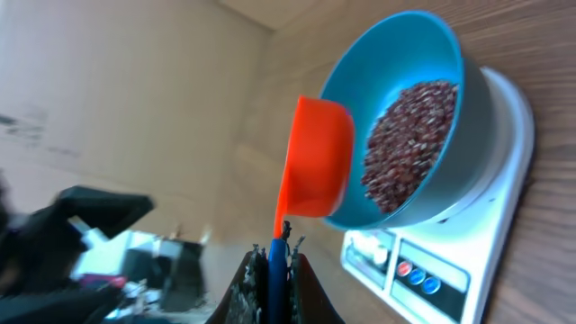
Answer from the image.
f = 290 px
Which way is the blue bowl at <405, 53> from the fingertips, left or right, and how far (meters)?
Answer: right 0.103 m
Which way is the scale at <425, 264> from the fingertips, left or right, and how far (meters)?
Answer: right 0.113 m
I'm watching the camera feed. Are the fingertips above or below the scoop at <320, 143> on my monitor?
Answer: below
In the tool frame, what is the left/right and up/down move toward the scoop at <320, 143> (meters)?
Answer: right 0.015 m, up 0.024 m
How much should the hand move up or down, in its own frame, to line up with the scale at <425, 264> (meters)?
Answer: down 0.105 m
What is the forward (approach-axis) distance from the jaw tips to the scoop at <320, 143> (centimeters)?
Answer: 4.9 cm
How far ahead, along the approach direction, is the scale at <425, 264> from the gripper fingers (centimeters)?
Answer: 11.0 cm
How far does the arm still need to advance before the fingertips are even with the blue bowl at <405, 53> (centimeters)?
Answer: 19.8 cm
